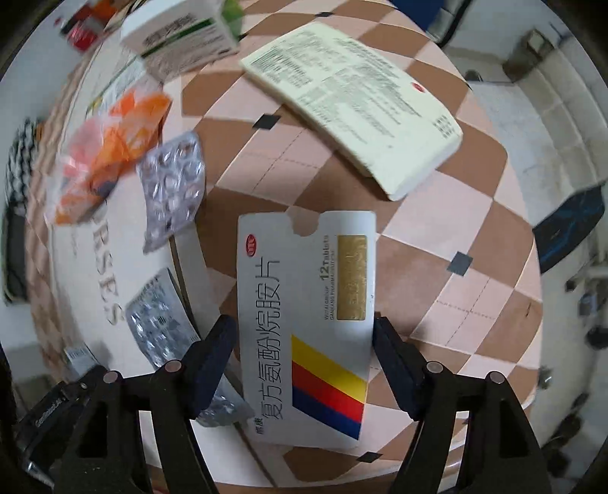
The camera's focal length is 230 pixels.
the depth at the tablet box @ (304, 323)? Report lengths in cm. 10.9
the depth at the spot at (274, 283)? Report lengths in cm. 11.2
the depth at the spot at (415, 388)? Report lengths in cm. 6.4
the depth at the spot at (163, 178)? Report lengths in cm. 13.3
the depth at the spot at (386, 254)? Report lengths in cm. 11.6
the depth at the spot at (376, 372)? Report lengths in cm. 11.4
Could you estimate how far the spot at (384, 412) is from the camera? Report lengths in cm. 11.1
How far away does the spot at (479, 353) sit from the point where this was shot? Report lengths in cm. 10.4
